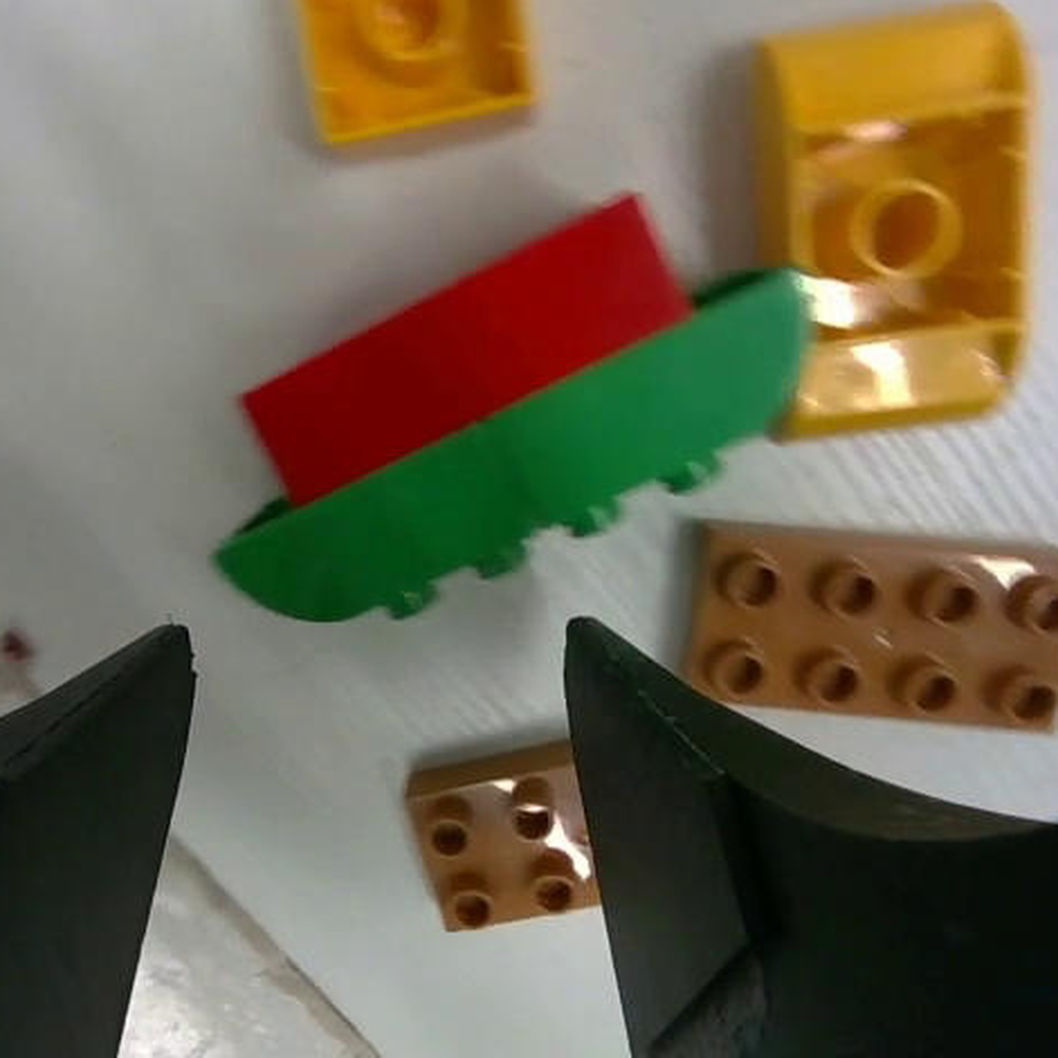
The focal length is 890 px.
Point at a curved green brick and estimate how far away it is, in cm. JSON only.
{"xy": [645, 416], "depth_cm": 12.5}
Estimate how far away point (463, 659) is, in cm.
17.0
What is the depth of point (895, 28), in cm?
12.2
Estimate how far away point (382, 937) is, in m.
0.19
